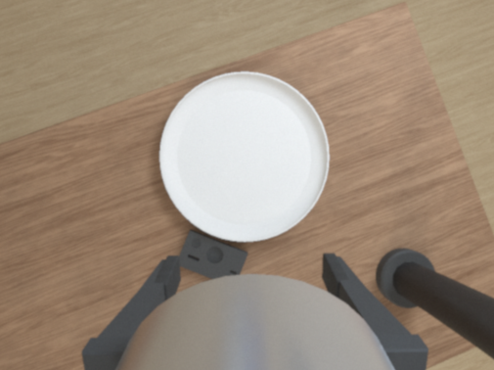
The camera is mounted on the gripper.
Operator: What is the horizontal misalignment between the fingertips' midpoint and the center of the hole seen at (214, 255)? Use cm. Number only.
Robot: 7.9
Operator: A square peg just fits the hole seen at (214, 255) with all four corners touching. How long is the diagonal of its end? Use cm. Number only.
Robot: 2.6
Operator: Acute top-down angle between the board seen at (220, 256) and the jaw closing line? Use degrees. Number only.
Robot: 24
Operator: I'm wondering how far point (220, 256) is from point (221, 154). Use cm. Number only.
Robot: 15.9
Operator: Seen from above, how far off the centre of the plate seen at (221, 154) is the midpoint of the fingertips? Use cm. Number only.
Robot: 7.8
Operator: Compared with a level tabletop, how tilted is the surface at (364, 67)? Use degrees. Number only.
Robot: 0
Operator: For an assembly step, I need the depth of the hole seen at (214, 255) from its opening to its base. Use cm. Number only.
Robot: 0.7
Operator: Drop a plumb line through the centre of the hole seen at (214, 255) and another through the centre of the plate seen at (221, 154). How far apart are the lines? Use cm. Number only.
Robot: 15.7
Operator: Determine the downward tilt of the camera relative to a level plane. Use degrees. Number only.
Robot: 85
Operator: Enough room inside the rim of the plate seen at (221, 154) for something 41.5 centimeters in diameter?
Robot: No.
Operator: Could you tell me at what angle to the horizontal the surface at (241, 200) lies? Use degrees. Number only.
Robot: 0
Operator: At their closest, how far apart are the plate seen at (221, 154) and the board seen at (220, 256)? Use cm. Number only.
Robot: 1.2
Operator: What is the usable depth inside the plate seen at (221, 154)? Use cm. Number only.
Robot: 1.9
